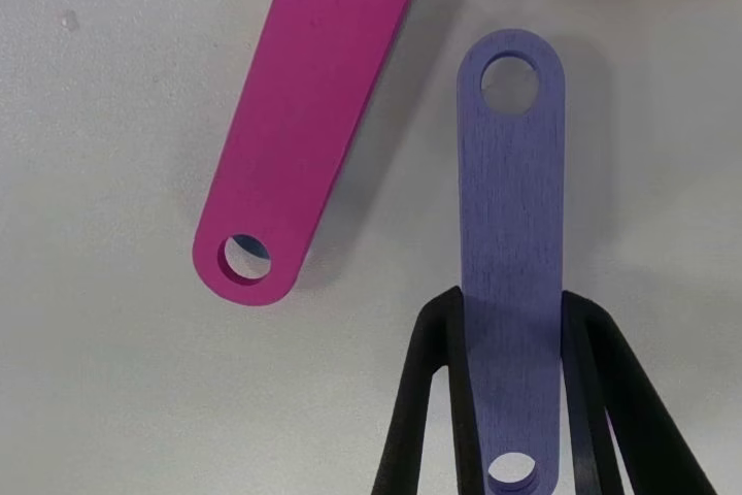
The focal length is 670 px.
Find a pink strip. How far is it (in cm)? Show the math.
Position in the image: (337, 12)
Edges: (239, 103), (347, 147)
Span in pixels = √((347 − 239)² + (147 − 103)²) = 117 px
Real span ≈ 2.0 cm
Depth = focal length × real span ÷ span in pixels = 670 × 2.0 ÷ 117 = 11.5 cm
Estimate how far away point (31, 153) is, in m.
0.125
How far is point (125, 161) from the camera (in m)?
0.127
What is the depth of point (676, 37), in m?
0.120
